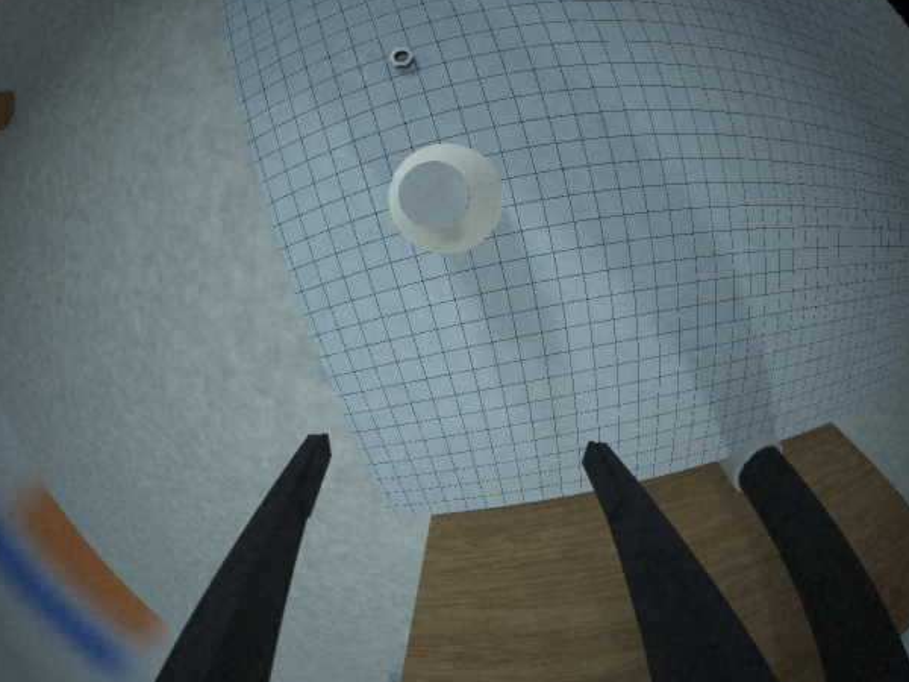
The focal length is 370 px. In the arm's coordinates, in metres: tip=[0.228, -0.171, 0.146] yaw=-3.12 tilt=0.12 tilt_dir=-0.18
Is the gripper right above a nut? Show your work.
Nut: at (400, 52)
Spot straight below the gripper: (476, 288)
Error right in the image ≈ -0.076 m
Error up in the image ≈ 0.221 m
Image right, in the arm's axes = (cos(yaw), sin(yaw)) = (cos(-3.12), sin(-3.12)) = (-1.000, -0.022)
Image up, in the arm's axes = (-sin(yaw), cos(yaw)) = (0.022, -1.000)
Move = error right × image right + error up × image up = -0.076 × (-1.000, -0.022) + 0.221 × (0.022, -1.000) = (0.081, -0.219) m
Target = tip + move = (0.228, -0.171) + (0.081, -0.219) = (0.309, -0.390) m
Length of the move = √(0.081² + (-0.219)²) = 0.233 m
Lined up (within 0.02 m)? 0.233 ≥ 0.02, so no
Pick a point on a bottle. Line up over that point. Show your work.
Bottle: at (446, 199)
Spot straight below the gripper: (476, 288)
Error right in the image ≈ -0.014 m
Error up in the image ≈ 0.075 m
Image right, in the arm's axes = (cos(yaw), sin(yaw)) = (cos(-3.12), sin(-3.12)) = (-1.000, -0.022)
Image up, in the arm's axes = (-sin(yaw), cos(yaw)) = (0.022, -1.000)
Move = error right × image right + error up × image up = -0.014 × (-1.000, -0.022) + 0.075 × (0.022, -1.000) = (0.016, -0.075) m
Target = tip + move = (0.228, -0.171) + (0.016, -0.075) = (0.244, -0.246) m
Length of the move = √(0.016² + (-0.075)²) = 0.077 m
Lined up to begin with (within 0.02 m)? 0.077 ≥ 0.02, so no
